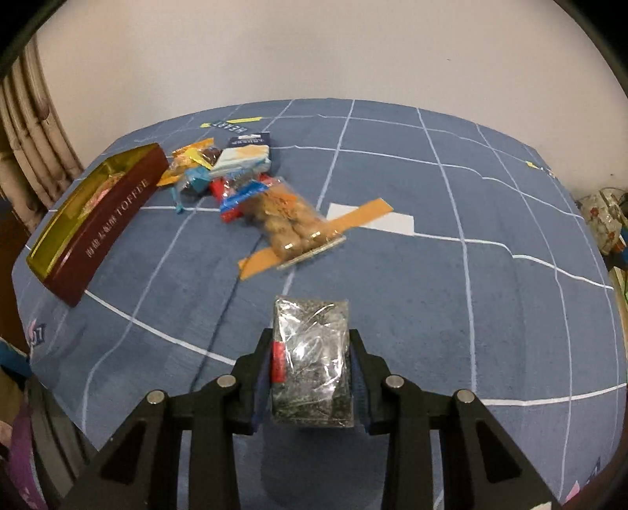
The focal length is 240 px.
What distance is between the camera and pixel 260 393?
0.08 m

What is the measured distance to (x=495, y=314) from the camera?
13.2 cm

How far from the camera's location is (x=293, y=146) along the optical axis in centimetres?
28.0

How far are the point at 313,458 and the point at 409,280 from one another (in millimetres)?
128

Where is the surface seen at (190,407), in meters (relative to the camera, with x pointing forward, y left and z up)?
(0.066, 0.041, -0.047)

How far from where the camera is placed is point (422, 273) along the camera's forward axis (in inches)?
6.23

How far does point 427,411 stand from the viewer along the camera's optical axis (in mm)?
64

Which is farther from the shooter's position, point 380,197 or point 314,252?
point 380,197

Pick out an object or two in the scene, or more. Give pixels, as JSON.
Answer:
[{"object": "gold tin", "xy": [97, 220]}, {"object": "curtain", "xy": [27, 149]}]

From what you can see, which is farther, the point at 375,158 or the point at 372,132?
the point at 372,132

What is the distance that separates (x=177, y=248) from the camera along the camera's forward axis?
194mm

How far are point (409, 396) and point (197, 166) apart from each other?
283 mm

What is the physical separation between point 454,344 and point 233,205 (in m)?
0.19

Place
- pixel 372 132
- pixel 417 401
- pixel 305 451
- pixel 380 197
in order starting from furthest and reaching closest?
pixel 372 132
pixel 380 197
pixel 305 451
pixel 417 401

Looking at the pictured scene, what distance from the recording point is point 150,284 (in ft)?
0.57

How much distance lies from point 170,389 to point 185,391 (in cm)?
1.2

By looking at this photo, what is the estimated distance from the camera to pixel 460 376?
0.374 feet

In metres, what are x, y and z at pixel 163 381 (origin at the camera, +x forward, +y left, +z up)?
(0.126, 0.096, -0.073)
